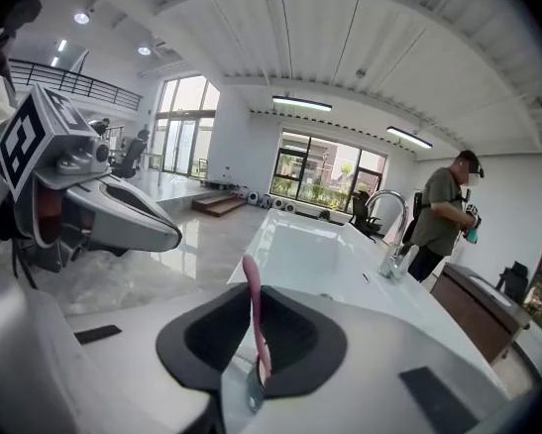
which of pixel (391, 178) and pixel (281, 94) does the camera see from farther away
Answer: The more distant is pixel (391, 178).
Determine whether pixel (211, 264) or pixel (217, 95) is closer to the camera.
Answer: Going with pixel (211, 264).
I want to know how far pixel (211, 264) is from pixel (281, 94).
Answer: It comes to 10.9 feet.
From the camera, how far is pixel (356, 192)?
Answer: 13.3 feet from the camera.
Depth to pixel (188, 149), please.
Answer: Depth: 15.2 feet.
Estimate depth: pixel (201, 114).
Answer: Roughly 13.7 feet from the viewpoint.
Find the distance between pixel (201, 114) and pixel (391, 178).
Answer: Approximately 20.7 feet.
